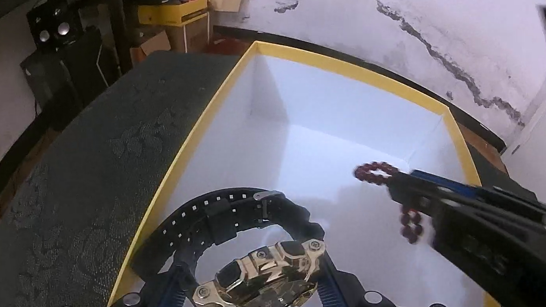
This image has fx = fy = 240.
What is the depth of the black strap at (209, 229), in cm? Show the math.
True span: about 8.3 cm
Endpoints: (139, 248), (302, 206)
Apparent span = sqrt((302 - 139)^2 + (248 - 206)^2) = 168 px
Depth = focal length * true span / apparent span = 240 * 8.3 / 168 = 11.9 cm
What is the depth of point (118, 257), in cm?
19.6
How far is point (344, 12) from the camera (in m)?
1.045
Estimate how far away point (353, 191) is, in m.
0.257
